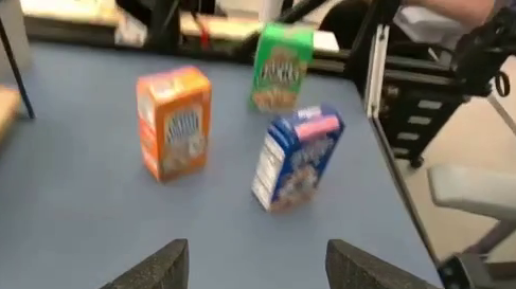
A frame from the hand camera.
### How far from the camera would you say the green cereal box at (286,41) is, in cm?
Somewhere near 46.3 centimeters.

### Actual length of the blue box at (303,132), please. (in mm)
close to 129 millimeters

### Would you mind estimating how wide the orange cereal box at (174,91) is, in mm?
That'd be about 81 millimeters.

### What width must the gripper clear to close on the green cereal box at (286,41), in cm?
7.3 centimeters wide.

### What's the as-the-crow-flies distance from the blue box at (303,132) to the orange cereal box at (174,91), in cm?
Just about 13.9 centimeters.

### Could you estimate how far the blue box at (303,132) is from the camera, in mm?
Around 338 millimeters.

